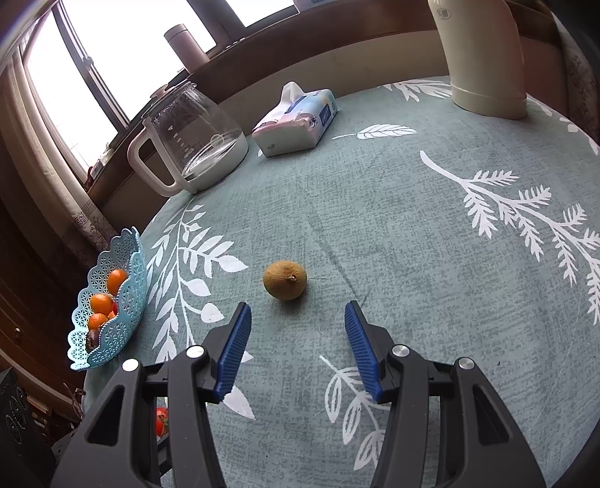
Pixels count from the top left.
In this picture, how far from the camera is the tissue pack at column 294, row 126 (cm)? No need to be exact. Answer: 27 cm
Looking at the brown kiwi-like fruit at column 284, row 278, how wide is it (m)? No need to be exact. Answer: 0.03 m
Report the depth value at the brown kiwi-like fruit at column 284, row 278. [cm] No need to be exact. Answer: 14 cm
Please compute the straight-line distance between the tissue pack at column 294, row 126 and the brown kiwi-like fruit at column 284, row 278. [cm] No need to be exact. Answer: 22 cm
